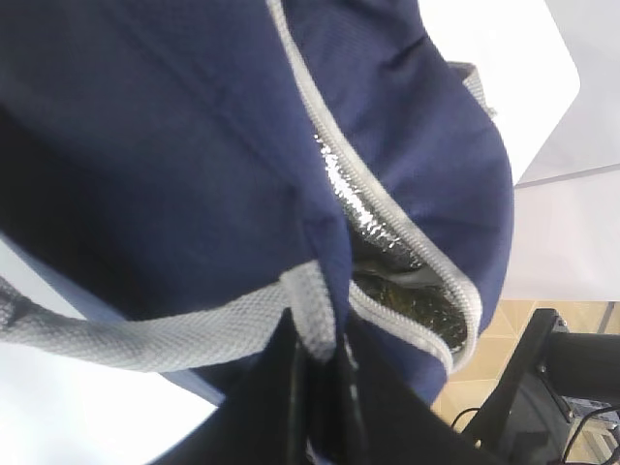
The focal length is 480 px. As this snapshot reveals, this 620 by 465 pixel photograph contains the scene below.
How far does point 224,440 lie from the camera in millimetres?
66

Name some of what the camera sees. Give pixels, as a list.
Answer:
- grey strap (146, 334)

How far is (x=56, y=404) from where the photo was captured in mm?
264

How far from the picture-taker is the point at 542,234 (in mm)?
1058

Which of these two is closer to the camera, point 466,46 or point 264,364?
point 264,364

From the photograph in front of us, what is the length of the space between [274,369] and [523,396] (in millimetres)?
522

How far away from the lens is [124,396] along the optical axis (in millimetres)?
284

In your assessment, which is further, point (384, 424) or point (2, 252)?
point (2, 252)

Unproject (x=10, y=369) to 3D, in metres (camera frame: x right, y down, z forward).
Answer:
(-0.159, 0.081, 0.254)

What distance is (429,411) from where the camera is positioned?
0.244ft

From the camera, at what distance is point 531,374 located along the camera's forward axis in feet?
1.733

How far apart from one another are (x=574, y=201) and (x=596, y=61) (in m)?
0.313

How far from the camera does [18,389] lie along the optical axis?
0.835ft

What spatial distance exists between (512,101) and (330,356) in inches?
22.06

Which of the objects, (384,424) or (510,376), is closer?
(384,424)

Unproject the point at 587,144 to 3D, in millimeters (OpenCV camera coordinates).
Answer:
(484, -126, 841)

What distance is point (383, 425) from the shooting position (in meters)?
0.070

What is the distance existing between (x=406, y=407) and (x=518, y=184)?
3.300 feet
